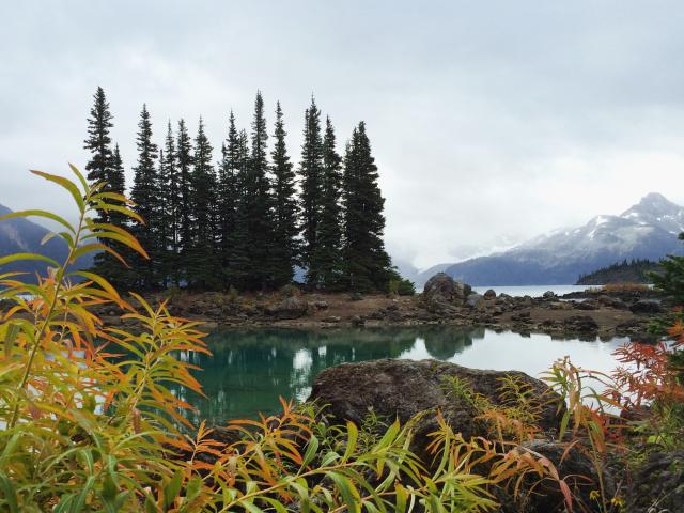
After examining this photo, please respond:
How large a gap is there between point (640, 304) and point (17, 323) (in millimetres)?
28172

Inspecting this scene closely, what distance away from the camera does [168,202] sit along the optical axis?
118 ft

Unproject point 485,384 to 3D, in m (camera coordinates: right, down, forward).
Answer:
(1.47, 1.31, 4.14)

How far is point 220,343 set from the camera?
696 inches

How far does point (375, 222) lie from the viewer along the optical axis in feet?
111

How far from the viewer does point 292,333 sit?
20156 millimetres

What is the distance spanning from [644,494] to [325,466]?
53.5 inches

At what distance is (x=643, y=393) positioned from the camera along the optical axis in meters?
2.43

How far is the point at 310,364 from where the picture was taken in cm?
1317

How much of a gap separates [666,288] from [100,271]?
32043mm

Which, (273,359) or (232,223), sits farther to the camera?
(232,223)

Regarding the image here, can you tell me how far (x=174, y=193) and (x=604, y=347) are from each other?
34.2 meters

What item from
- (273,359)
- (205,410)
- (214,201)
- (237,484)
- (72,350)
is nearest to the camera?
(72,350)

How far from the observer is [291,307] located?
2502 centimetres

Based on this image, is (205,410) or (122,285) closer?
(205,410)

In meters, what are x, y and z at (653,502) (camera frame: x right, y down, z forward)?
(1.07, 0.85, 1.39)

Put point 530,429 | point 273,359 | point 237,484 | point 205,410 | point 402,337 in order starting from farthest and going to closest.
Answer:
point 402,337, point 273,359, point 205,410, point 237,484, point 530,429

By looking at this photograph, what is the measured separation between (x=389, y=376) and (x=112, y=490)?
149 inches

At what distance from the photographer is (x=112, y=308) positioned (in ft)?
84.6

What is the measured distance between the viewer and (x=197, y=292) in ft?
107

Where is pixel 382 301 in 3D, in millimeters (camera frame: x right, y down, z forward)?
(2722, 3084, 27500)

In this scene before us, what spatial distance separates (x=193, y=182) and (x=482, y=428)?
36726 millimetres
